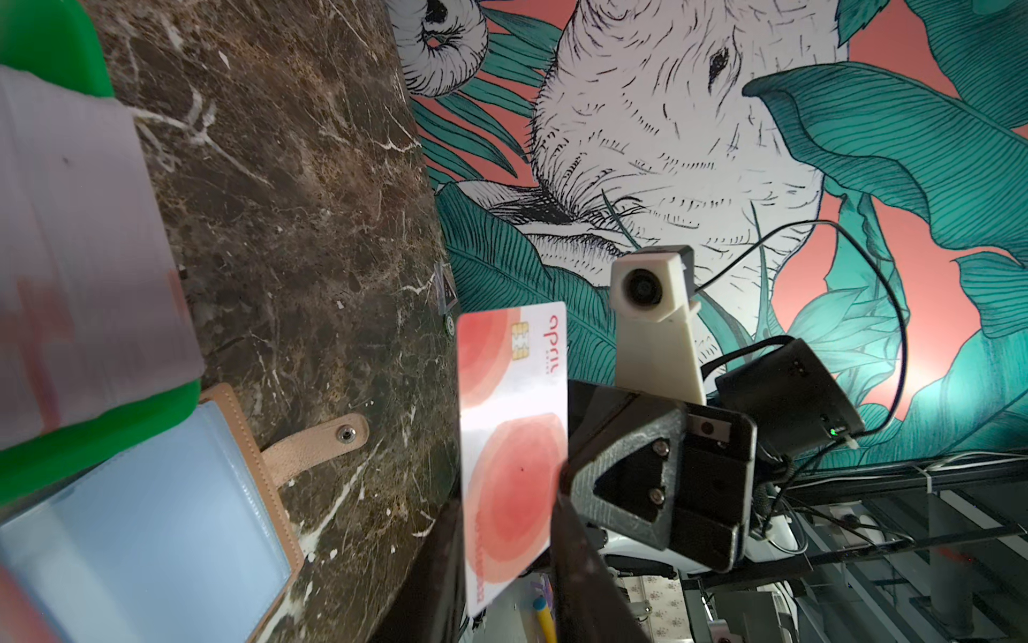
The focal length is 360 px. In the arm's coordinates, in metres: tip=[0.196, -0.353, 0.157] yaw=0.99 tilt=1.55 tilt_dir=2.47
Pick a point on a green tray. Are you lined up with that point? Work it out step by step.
Green tray: pixel (101, 436)
Going straight down, the gripper lands at: (110, 584)
Offset right in the picture ≈ -0.045 m
Offset up in the picture ≈ 0.011 m
Picture right, in the arm's axes = (cos(yaw), sin(yaw)) = (cos(0.99), sin(0.99)) = (0.549, 0.836)
Picture up, in the arm's axes = (-sin(yaw), cos(yaw)) = (-0.836, 0.549)
Move = offset right · picture right + offset up · picture up = -0.045 · (0.549, 0.836) + 0.011 · (-0.836, 0.549) = (-0.034, -0.032) m
Target = tip + move = (0.196, -0.353) + (-0.034, -0.032) = (0.162, -0.385) m
Length of the move = √((-0.034)² + (-0.032)²) = 0.047 m
Lined up (within 0.02 m)? 0.047 ≥ 0.02, so no
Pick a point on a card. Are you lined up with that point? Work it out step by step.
Card: pixel (512, 342)
Going straight down, the gripper lands at: (110, 584)
Offset right in the picture ≈ -0.029 m, after correcting for the viewing angle (in raw pixels, the point is right of the landing spot)
Offset up in the picture ≈ 0.030 m
Picture right, in the arm's axes = (cos(yaw), sin(yaw)) = (cos(0.99), sin(0.99)) = (0.549, 0.836)
Picture up, in the arm's axes = (-sin(yaw), cos(yaw)) = (-0.836, 0.549)
Move = offset right · picture right + offset up · picture up = -0.029 · (0.549, 0.836) + 0.030 · (-0.836, 0.549) = (-0.041, -0.008) m
Target = tip + move = (0.196, -0.353) + (-0.041, -0.008) = (0.155, -0.361) m
Length of the move = √((-0.041)² + (-0.008)²) = 0.042 m
Lined up (within 0.02 m)? 0.042 ≥ 0.02, so no
